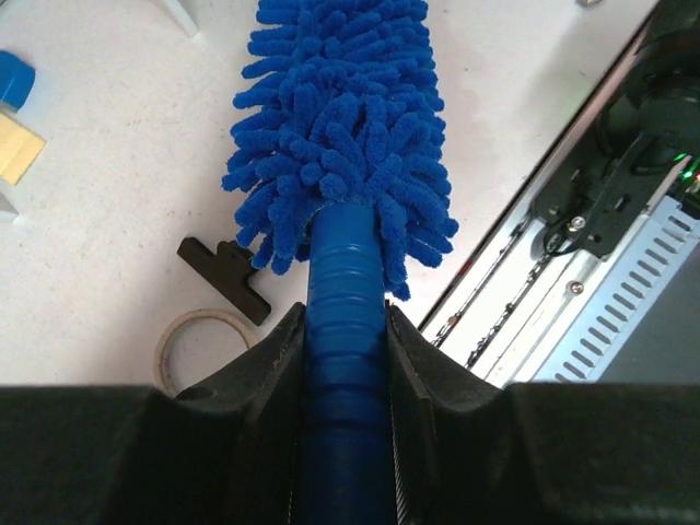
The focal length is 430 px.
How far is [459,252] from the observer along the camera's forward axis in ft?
1.162

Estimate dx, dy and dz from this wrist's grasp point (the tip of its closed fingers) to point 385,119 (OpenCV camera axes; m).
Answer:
(0.015, -0.073, 0.016)

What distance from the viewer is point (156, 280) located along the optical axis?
0.382 metres

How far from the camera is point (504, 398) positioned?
0.040 meters

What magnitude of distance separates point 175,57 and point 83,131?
11.3 centimetres

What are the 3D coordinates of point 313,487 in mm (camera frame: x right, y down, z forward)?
(-9, 53, 100)

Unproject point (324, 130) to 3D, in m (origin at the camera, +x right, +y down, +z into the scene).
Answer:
(-0.010, -0.049, 0.161)

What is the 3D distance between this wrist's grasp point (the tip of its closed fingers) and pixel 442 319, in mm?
217

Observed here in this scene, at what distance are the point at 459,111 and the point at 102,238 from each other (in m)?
0.341

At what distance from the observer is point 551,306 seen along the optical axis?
0.340m

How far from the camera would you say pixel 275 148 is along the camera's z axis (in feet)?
0.555

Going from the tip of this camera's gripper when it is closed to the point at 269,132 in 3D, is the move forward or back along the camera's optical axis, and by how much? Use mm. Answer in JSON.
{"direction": "forward", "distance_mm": 21}

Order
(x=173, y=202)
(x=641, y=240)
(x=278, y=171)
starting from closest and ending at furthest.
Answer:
(x=278, y=171), (x=641, y=240), (x=173, y=202)

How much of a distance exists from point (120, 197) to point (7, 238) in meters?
0.120

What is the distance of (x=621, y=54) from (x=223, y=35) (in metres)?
0.352

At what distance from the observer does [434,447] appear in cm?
6.0

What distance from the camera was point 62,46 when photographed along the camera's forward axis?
419 mm

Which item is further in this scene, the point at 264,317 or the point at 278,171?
the point at 264,317

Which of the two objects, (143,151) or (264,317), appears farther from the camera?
(143,151)

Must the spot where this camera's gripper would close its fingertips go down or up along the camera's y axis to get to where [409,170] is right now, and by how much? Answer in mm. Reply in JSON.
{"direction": "up", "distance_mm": 54}

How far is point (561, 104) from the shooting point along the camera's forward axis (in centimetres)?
35.8

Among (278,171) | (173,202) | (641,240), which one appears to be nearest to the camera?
(278,171)

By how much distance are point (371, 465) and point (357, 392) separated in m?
0.018

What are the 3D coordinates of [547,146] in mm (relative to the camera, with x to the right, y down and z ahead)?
(164, -96, 355)

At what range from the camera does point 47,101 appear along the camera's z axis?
1.360 ft

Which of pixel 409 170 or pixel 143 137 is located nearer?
pixel 409 170

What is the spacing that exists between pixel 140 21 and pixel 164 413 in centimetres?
48.6
